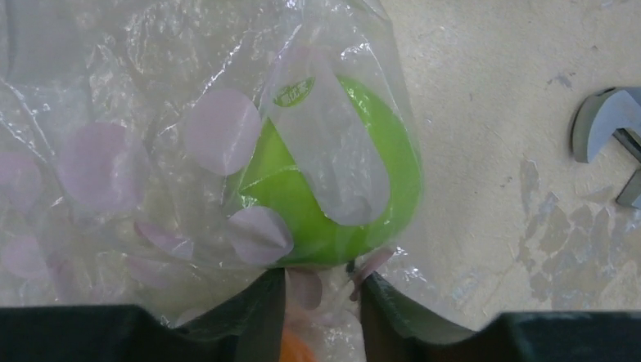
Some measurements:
Between the surface at x=549, y=91 and the surface at x=83, y=229, the one closer to the camera is the surface at x=83, y=229.
Between the surface at x=309, y=82 and the surface at x=615, y=137, the one closer to the camera is the surface at x=309, y=82.
Between the surface at x=386, y=81 and the surface at x=273, y=253, the one closer to the camera is the surface at x=273, y=253.
The 3D distance between the surface at x=83, y=229 and the surface at x=549, y=91 comes to 10.5 in.
